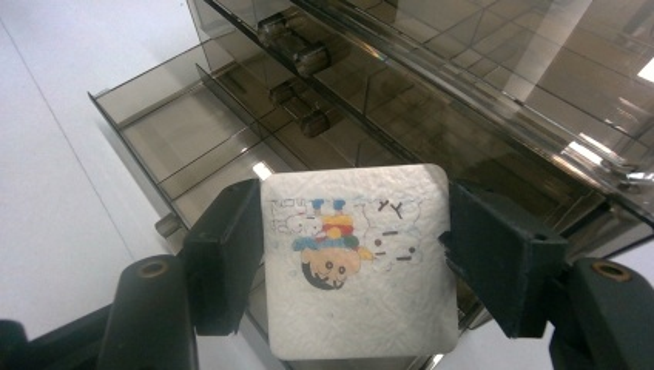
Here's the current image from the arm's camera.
What's the depth to the cartoon tissue pack at pixel (355,258)? No need to be exact. Reply in plain English.
About 9 cm.
At what distance from the camera does pixel (403,111) appear? No need to be exact. Reply in plain English.
11 cm from the camera.
Where along the depth axis is pixel (400,43), counting from the camera? No need to be exact. Reply in plain English.
It's roughly 10 cm from the lens.
Length of the straight line joining the cartoon tissue pack at pixel (355,258) and pixel (627,184)? No need to be exact. Reply in plain English.
approx 6 cm
